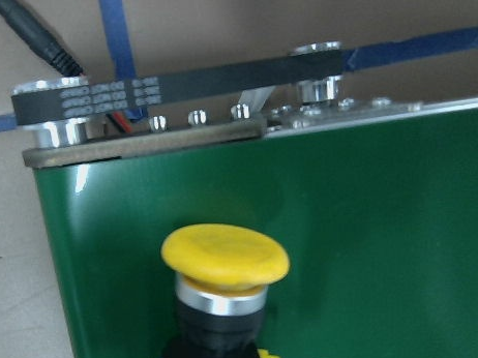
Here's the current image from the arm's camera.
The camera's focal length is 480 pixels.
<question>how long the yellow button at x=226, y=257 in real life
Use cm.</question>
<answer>Approximately 4.1 centimeters.</answer>
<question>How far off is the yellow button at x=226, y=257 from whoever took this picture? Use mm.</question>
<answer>Approximately 149 millimeters.</answer>
